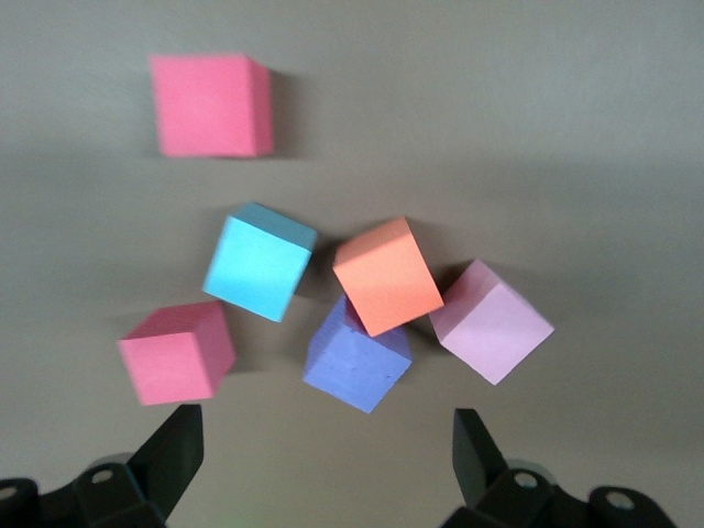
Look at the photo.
width of the light pink block near (487, 325) in scene ... 7.8 cm
depth reading for the purple block near (353, 365) ... 32.3 cm
the orange cube width across ... 5.9 cm
